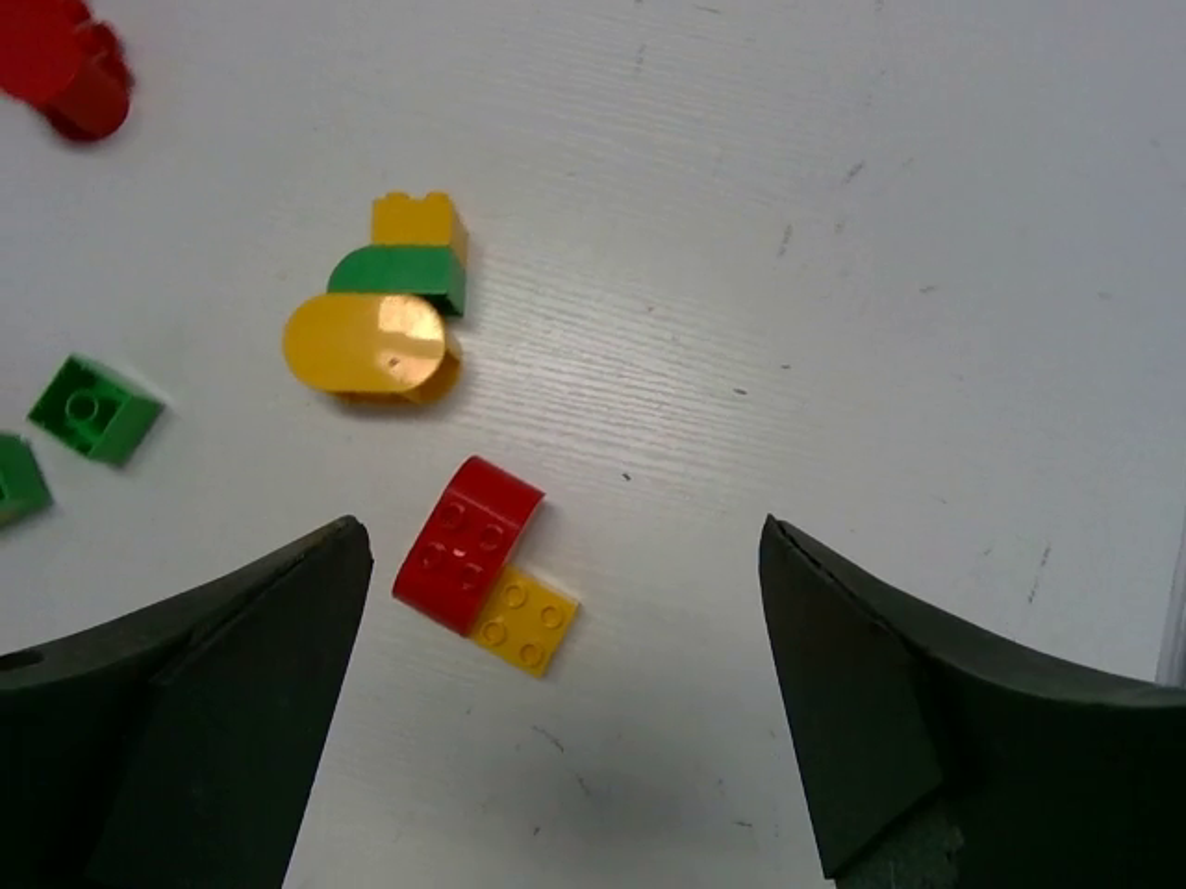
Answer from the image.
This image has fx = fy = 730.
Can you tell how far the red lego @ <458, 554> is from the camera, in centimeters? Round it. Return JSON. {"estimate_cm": 26}
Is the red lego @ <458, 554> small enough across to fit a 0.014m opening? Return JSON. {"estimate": false}
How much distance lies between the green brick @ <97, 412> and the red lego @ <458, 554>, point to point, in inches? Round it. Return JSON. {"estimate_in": 6}
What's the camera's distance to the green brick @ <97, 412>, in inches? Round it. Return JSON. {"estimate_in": 11}
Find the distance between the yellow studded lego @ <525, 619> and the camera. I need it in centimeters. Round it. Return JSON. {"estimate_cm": 27}
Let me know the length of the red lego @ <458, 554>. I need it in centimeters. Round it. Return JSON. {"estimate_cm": 6}
